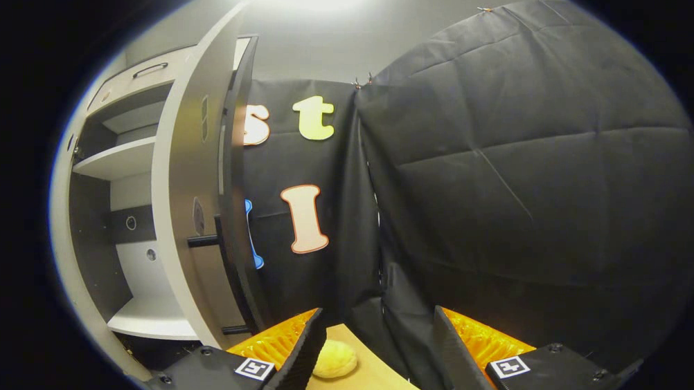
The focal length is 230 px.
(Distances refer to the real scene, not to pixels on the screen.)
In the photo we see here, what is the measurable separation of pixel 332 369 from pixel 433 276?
51.6 centimetres

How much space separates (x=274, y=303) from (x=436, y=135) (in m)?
0.935

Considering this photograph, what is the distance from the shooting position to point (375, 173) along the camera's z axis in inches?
39.70

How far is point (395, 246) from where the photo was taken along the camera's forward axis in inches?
37.34

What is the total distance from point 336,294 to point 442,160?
0.787m

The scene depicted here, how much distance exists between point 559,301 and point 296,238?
93.1cm

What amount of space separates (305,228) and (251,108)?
2.163ft

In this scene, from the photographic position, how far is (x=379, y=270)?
98.7 centimetres

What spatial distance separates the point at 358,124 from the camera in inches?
43.75

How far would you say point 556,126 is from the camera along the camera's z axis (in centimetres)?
31.3

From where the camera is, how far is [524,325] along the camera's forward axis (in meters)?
0.359

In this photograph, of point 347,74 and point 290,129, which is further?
point 347,74

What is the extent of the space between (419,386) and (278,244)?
106.6 cm

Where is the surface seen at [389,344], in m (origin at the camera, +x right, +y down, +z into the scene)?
(0.180, 0.823, 0.844)

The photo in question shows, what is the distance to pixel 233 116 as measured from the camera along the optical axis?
34.2cm

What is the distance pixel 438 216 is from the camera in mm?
667

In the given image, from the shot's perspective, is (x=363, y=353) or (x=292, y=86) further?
(x=292, y=86)

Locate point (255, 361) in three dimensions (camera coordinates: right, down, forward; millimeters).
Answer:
(-44, 77, 64)

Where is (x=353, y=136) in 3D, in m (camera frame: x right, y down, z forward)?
(0.026, -0.337, 1.101)

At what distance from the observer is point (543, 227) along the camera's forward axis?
0.352 meters

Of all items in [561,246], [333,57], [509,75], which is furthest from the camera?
[333,57]

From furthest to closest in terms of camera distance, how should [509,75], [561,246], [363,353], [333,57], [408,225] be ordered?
[333,57] > [408,225] > [363,353] > [509,75] > [561,246]
